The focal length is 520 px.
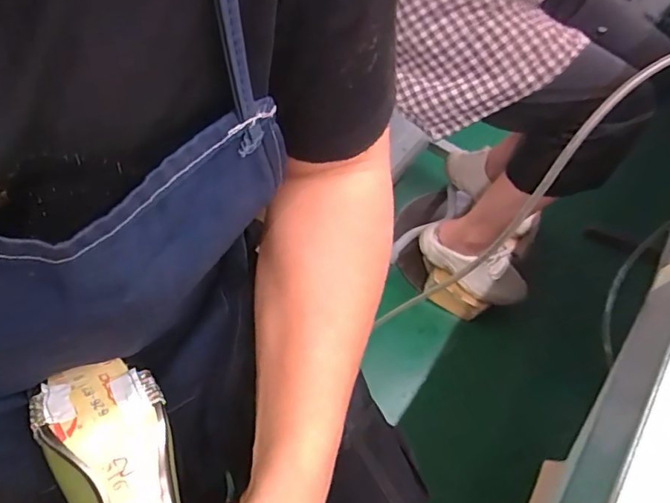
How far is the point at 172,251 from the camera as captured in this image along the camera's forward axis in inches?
9.34

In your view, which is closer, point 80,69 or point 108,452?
point 80,69

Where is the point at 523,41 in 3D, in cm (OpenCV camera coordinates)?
(26.2, -29.9, 78.1)

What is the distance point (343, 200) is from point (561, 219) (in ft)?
4.099

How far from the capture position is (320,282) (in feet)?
1.088

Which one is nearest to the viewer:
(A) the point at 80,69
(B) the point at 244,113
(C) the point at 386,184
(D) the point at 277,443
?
(A) the point at 80,69

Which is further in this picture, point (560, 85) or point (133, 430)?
point (560, 85)

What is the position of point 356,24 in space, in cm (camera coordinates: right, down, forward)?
(0.9, -11.1, 25.9)

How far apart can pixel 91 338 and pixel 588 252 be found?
135.2 centimetres

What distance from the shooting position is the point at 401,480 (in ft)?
1.587

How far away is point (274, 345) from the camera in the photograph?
0.331 metres

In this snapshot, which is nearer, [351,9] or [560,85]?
[351,9]

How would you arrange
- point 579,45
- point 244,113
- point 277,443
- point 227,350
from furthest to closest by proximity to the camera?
point 579,45
point 227,350
point 277,443
point 244,113

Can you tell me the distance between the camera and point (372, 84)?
0.300 meters

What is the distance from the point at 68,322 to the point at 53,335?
0.016 meters

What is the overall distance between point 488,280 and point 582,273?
44.5 cm

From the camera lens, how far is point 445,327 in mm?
1140

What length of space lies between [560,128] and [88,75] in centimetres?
78.1

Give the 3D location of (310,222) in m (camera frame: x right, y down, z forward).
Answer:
(-0.018, -0.018, 0.339)

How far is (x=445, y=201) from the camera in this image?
4.198 feet

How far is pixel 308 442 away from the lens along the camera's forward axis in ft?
0.998

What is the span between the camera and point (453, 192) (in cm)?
125.9

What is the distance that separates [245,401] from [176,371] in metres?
0.071
